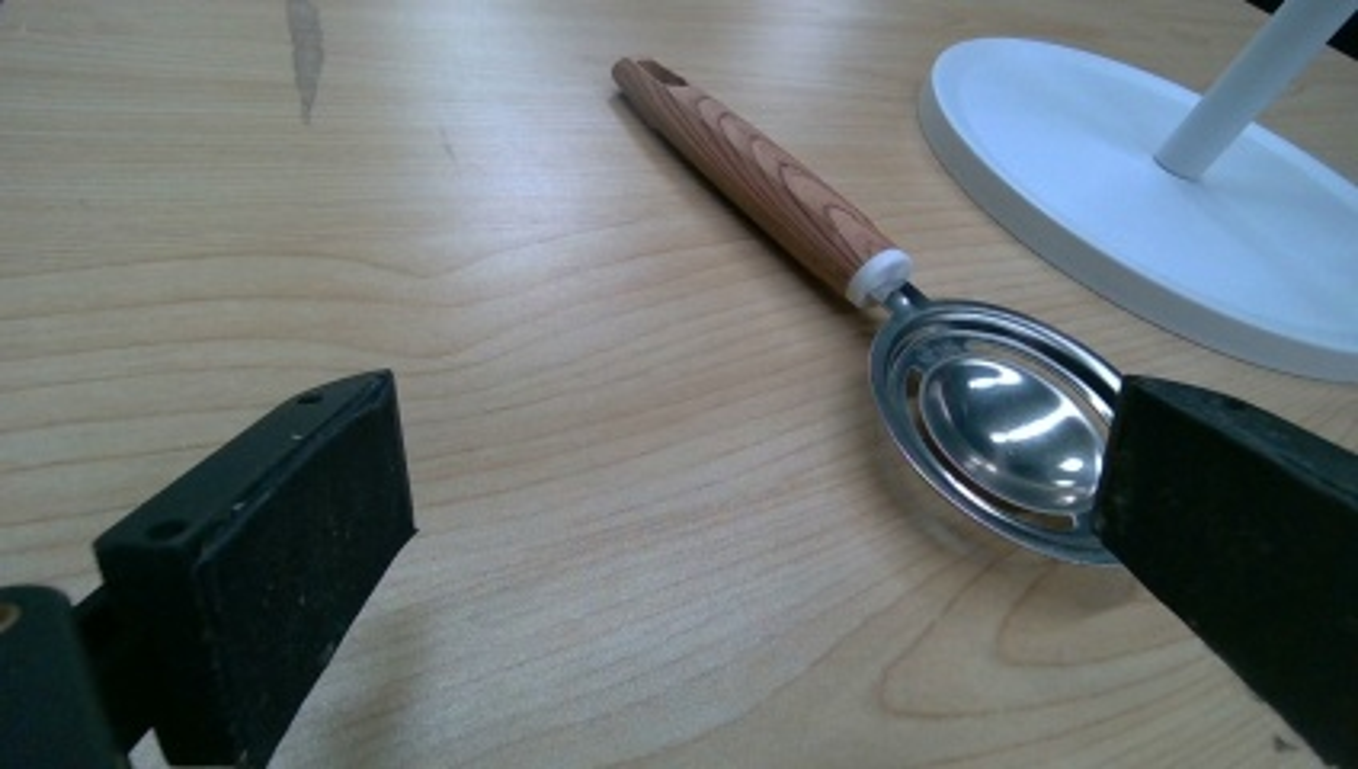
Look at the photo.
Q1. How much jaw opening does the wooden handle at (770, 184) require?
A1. approx. 1.9 cm

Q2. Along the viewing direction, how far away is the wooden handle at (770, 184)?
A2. approx. 18.7 cm

